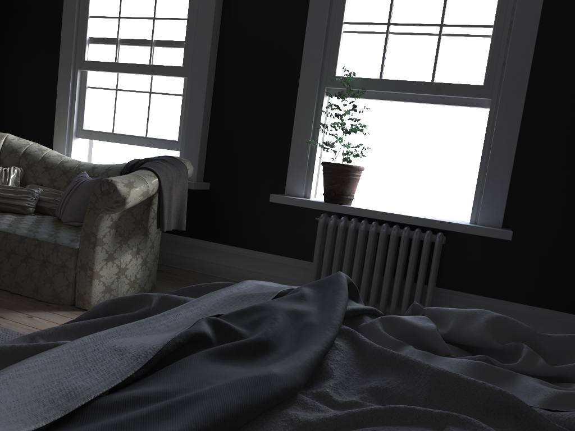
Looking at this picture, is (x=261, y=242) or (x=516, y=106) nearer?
(x=516, y=106)

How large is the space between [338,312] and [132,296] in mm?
664

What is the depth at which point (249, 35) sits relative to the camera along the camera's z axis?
470 centimetres

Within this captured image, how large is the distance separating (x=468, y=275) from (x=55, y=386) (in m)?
3.76

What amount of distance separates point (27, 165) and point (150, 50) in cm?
166

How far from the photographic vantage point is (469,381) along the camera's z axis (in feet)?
3.75

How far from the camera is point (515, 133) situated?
3817 mm

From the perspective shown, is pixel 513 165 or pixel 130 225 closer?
pixel 130 225

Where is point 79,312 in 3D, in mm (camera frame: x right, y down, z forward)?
(-1428, 600, 3417)

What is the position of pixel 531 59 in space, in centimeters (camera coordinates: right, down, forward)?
(184, -125, 375)

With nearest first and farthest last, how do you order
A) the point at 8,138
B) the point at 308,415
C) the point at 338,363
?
the point at 308,415
the point at 338,363
the point at 8,138

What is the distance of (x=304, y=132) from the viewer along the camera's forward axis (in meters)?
4.42

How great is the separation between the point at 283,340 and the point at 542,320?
3.34 metres

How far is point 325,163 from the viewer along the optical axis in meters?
4.19

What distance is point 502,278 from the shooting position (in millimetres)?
4049

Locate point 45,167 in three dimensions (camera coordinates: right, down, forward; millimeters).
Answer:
(-2335, -560, 4809)

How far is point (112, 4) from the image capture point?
16.8ft

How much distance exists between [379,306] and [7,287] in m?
2.87

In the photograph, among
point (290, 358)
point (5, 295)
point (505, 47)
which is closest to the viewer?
point (290, 358)

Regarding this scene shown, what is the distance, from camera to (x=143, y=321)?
136cm

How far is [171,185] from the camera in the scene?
12.1 ft

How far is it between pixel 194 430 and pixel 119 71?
16.3 feet
